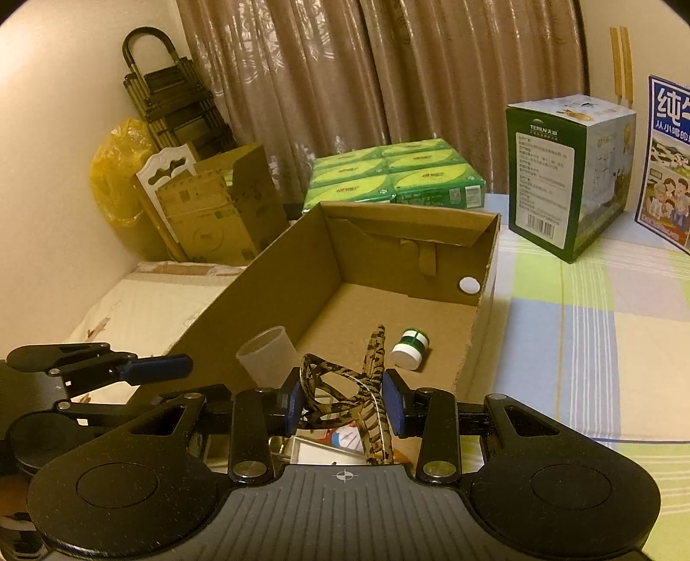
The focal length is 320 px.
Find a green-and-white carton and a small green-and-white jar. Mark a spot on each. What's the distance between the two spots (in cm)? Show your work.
Green-and-white carton: pixel (565, 172), depth ~ 31.0 cm
Small green-and-white jar: pixel (410, 347), depth ~ 31.1 cm
Difference in the image plane ~ 29.4 cm
Depth difference = 31.1 - 31.0 = 0.1 cm
Straight-line distance = sqrt(difference in the image plane**2 + depth difference**2) = sqrt(29.4**2 + 0.1**2) = 29.4 cm
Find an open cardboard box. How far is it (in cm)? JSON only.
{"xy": [258, 302], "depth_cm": 31.8}
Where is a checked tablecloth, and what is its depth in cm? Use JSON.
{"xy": [604, 345], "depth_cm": 27.3}
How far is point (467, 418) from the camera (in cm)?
8.5
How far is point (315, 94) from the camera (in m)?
1.299
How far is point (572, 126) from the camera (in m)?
0.264
